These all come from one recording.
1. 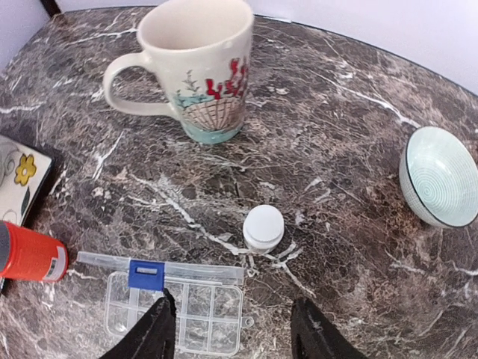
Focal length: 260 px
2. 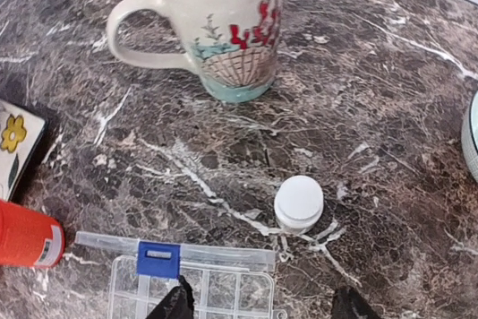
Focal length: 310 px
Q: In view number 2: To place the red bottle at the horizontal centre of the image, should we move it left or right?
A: right
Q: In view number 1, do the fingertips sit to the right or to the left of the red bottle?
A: right
